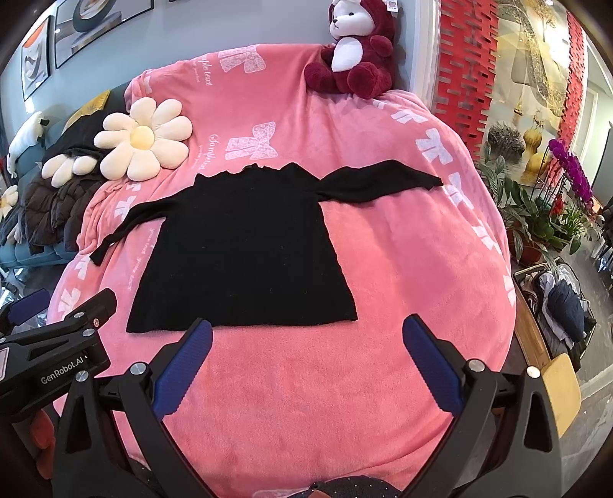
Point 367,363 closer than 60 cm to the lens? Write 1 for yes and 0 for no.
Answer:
1
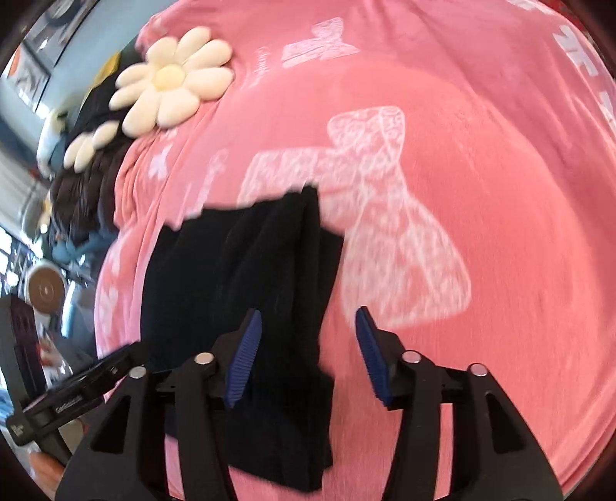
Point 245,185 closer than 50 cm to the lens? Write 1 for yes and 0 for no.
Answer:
1
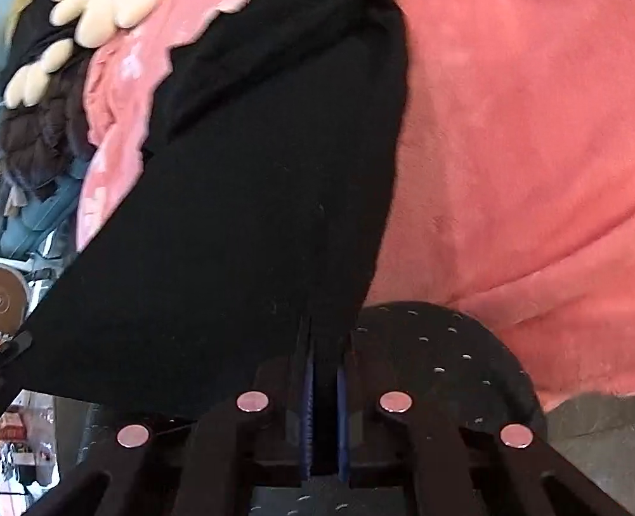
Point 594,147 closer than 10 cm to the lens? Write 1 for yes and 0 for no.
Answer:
0
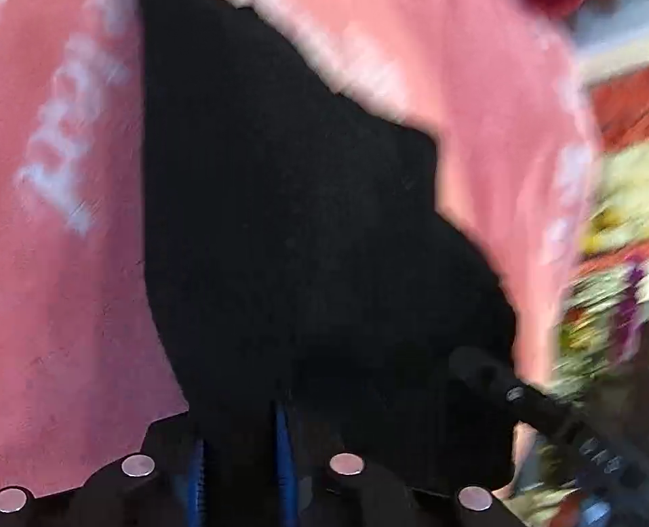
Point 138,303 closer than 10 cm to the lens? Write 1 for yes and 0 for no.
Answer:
0
